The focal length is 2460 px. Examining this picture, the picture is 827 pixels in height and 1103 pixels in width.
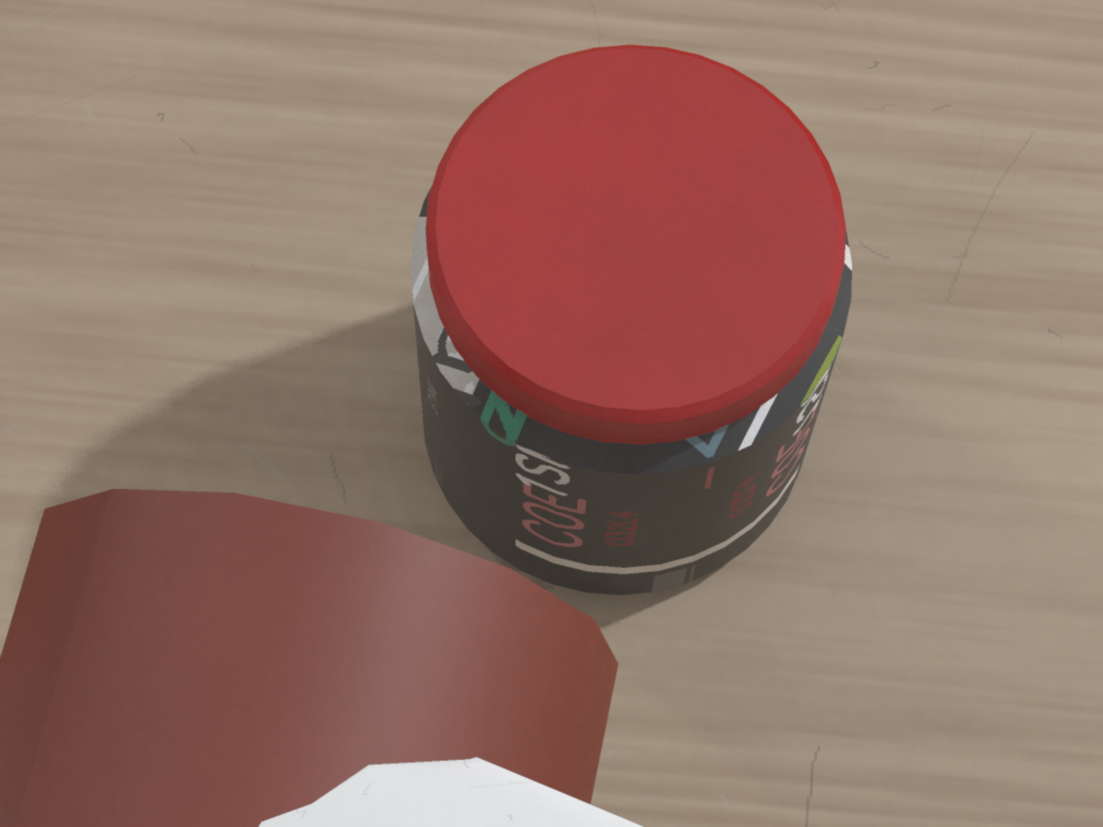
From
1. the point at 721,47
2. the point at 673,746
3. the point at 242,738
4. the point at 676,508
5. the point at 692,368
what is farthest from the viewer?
the point at 721,47

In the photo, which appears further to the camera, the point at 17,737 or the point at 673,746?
the point at 673,746

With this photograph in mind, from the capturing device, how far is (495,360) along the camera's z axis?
0.470m

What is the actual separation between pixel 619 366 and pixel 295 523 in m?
0.227

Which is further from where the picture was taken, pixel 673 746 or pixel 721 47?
pixel 721 47

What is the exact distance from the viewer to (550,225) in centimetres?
48.0

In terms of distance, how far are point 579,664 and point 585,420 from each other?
211 mm

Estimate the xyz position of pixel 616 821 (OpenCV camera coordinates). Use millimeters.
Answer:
(6, 38, 230)

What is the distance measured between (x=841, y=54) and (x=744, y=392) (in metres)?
0.173

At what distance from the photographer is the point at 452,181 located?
483 millimetres

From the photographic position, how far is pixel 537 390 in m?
0.468

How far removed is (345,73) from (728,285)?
170mm

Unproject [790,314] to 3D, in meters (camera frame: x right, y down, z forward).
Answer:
(0.046, -0.019, 0.474)

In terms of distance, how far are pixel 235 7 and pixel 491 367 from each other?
186mm

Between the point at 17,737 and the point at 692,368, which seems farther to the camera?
the point at 692,368

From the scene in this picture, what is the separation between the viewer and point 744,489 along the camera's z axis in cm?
51.1

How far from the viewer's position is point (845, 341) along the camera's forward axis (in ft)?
1.923

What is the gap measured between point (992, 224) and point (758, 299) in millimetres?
142

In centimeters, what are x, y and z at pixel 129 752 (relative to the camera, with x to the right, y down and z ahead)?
(-4.1, 3.3, 23.9)

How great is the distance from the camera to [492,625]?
0.249 metres

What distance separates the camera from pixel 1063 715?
0.553m

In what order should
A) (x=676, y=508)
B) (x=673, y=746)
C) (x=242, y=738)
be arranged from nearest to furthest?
(x=242, y=738)
(x=676, y=508)
(x=673, y=746)

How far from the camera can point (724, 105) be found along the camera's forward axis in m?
0.491
